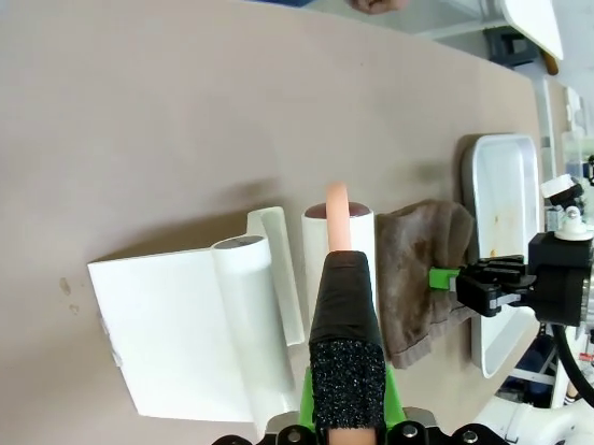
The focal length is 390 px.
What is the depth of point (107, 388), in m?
0.206
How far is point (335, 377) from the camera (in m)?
0.100
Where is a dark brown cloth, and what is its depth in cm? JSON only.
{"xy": [426, 235], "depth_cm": 40.2}
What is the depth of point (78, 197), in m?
0.186
